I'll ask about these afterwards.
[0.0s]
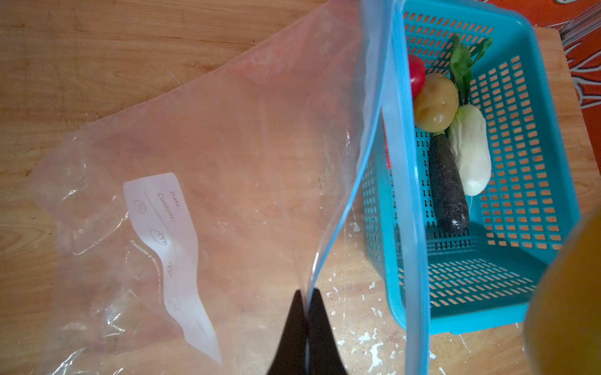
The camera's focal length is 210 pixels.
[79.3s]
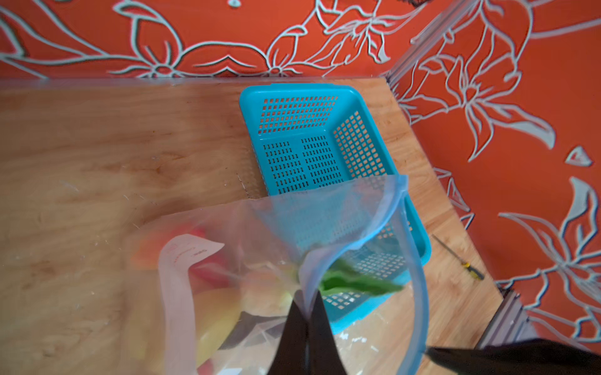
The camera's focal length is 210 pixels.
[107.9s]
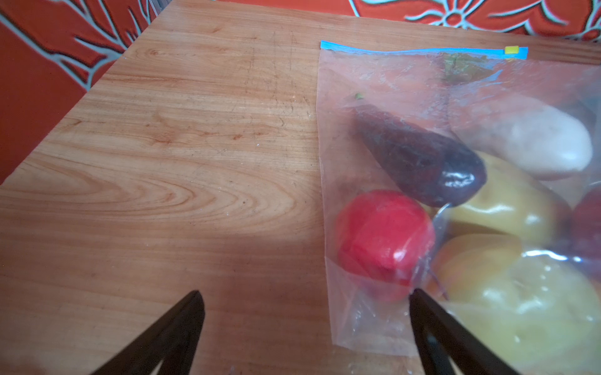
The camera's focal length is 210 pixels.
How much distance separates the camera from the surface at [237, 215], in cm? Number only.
17.2
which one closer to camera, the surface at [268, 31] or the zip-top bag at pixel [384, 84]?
zip-top bag at pixel [384, 84]
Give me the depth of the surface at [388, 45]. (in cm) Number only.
30.9
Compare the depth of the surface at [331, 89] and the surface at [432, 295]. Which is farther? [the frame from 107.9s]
surface at [331, 89]
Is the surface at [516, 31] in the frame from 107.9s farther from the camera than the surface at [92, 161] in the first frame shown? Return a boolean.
True
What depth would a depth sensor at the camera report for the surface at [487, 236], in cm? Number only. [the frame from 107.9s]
12.3
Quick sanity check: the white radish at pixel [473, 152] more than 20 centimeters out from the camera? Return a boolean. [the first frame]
True
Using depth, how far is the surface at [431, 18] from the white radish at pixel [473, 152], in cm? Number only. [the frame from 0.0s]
18.4
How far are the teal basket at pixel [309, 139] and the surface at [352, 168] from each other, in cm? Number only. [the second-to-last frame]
11.6
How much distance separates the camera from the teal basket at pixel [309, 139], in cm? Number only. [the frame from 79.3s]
48.3
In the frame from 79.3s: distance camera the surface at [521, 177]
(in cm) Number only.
55.2
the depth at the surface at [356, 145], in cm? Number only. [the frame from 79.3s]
46.2
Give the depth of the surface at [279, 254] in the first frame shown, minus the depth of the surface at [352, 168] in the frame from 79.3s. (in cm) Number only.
-20.1
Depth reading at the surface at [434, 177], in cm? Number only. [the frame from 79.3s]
64.2
